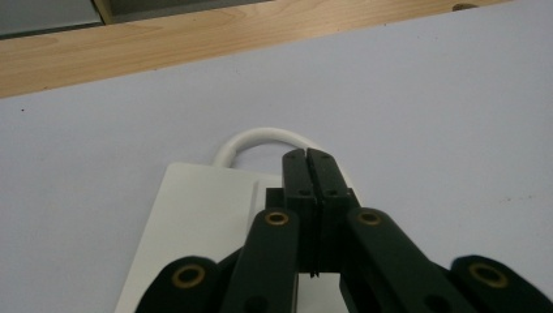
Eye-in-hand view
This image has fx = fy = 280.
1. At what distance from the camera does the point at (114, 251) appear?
It's about 13.4 cm away.
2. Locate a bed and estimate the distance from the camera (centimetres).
I don't see any bed in this image.
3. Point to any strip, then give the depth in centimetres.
(201, 215), 12.1 cm
